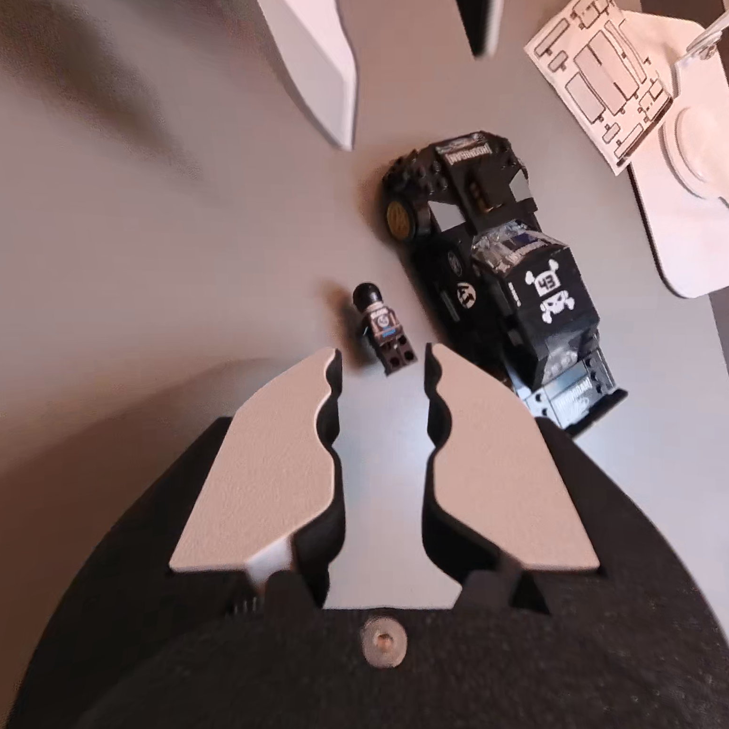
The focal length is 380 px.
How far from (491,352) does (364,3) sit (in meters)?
0.203

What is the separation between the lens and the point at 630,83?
26.6cm

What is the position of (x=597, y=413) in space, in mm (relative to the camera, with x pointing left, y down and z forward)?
(-121, 26, 190)

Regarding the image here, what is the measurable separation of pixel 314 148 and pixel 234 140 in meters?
0.037

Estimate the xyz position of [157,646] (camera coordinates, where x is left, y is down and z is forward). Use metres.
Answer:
(0.028, 0.039, 0.053)

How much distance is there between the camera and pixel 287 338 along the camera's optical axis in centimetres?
17.5

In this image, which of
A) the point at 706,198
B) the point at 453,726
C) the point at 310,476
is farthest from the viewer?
the point at 706,198

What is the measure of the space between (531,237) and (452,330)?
0.059m

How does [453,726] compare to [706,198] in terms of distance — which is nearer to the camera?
[453,726]

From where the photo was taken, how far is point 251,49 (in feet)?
0.617

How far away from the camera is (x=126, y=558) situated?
65 millimetres

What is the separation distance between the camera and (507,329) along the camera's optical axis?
0.589 ft

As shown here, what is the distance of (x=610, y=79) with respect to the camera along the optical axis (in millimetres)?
263

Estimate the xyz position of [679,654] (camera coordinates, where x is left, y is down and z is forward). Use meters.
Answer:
(-0.043, 0.039, 0.048)

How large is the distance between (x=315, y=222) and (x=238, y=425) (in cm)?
12.6

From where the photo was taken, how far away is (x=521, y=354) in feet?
0.586

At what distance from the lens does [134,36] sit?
170mm

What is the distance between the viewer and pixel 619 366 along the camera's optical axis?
246mm

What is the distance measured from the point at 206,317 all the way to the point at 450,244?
0.373 ft

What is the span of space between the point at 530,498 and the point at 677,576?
2.4cm

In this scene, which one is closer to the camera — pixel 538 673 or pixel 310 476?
pixel 538 673

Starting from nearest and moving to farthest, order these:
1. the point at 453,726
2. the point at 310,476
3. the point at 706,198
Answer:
the point at 453,726, the point at 310,476, the point at 706,198
